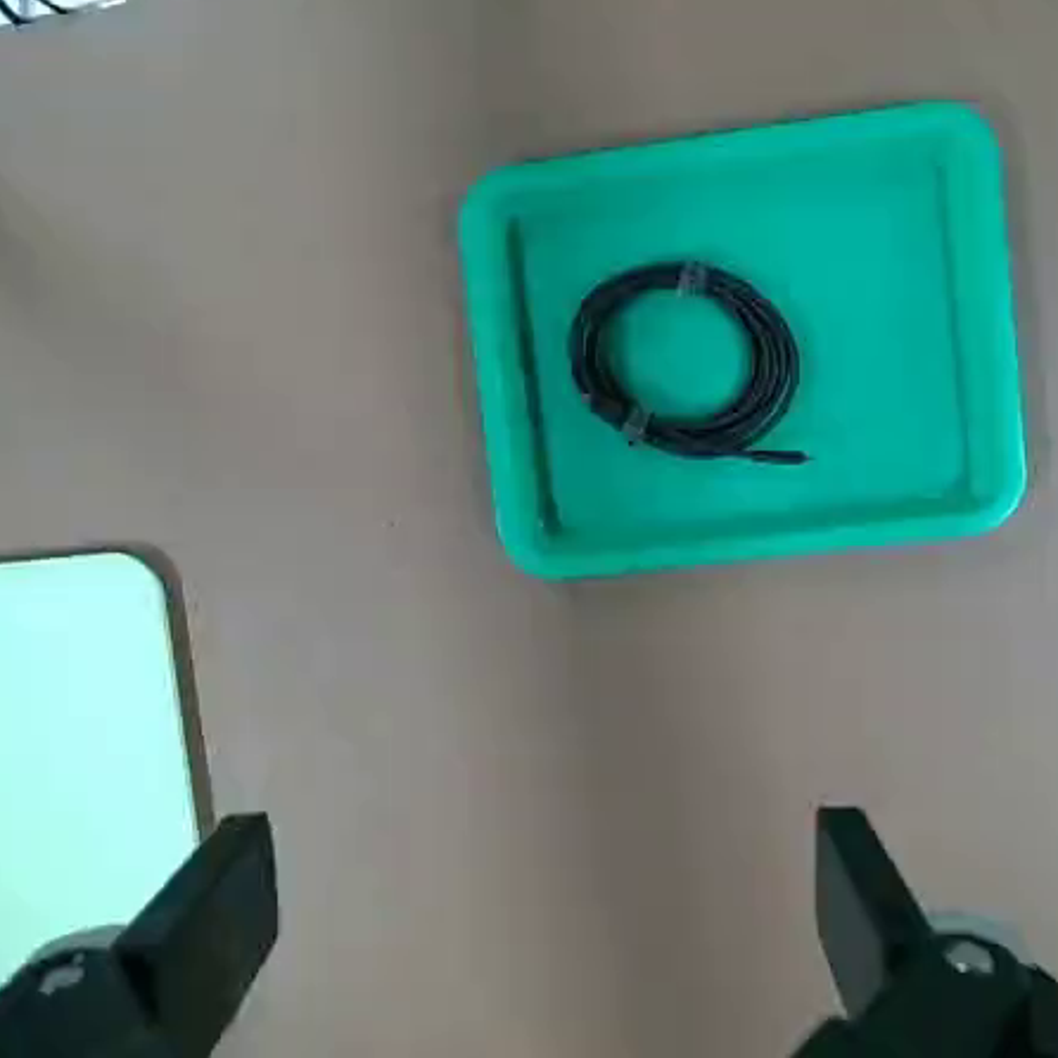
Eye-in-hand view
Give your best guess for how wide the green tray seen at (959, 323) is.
34.2 cm
